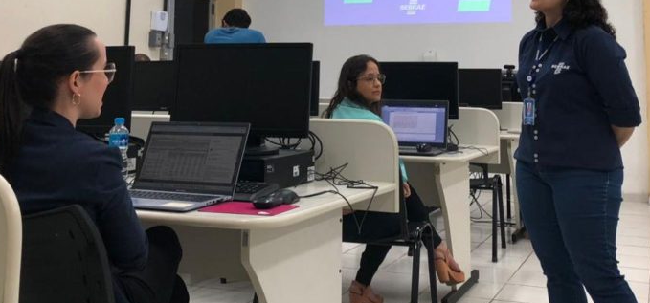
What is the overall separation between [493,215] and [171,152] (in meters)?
2.54

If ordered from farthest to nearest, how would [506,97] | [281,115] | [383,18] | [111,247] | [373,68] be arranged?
[383,18]
[506,97]
[373,68]
[281,115]
[111,247]

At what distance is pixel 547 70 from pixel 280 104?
86 cm

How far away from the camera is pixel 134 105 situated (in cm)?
344

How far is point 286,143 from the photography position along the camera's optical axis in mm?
2395

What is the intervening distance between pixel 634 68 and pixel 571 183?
15.5 feet

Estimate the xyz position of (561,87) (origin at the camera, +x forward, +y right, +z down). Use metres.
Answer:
(1.79, 0.68, -0.19)

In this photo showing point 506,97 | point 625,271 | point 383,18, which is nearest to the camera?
point 625,271

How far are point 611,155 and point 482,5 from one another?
4.96 m

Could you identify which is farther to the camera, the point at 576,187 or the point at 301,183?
the point at 301,183

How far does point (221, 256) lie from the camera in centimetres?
202

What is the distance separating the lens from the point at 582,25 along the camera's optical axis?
5.89 feet

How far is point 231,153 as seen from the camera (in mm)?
1893

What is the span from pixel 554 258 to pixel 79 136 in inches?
55.5

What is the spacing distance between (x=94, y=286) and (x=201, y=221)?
364 mm

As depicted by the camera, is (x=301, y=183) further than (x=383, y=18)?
No

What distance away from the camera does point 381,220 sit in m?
2.57

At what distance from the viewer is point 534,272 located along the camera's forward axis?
3.62 metres

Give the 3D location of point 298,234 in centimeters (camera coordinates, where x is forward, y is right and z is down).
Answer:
(178, -7, 23)

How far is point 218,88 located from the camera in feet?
7.19

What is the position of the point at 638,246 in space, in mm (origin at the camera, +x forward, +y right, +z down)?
(4193, 2121, 640)

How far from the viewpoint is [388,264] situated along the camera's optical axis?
384 centimetres

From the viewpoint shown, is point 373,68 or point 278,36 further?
point 278,36
